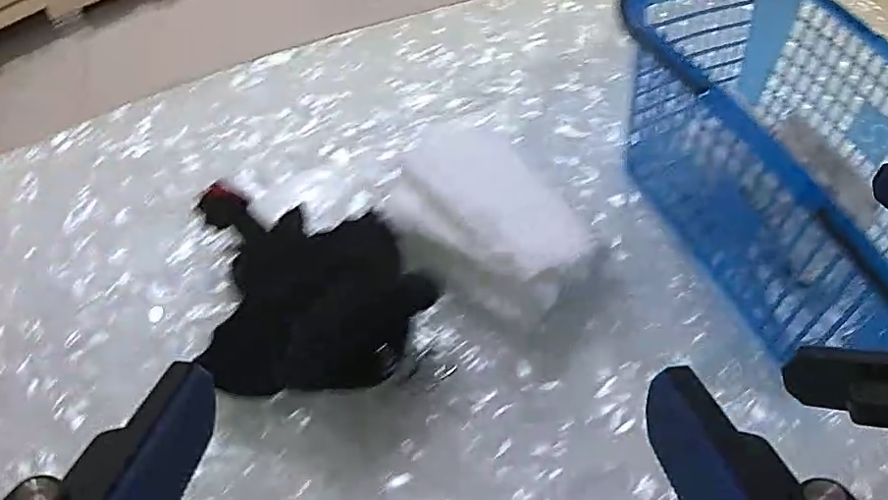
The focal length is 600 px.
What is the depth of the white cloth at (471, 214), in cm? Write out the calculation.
Actual span: about 13.1 cm
Endpoints: (411, 151), (555, 302)
Apparent span = sqrt((555 - 411)^2 + (302 - 151)^2) = 209 px
Distance = focal length * actual span / apparent span = 600 * 13.1 / 209 = 37.6 cm
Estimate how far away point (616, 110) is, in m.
0.461
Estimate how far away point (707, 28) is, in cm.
37.1
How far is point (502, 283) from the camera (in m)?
0.337
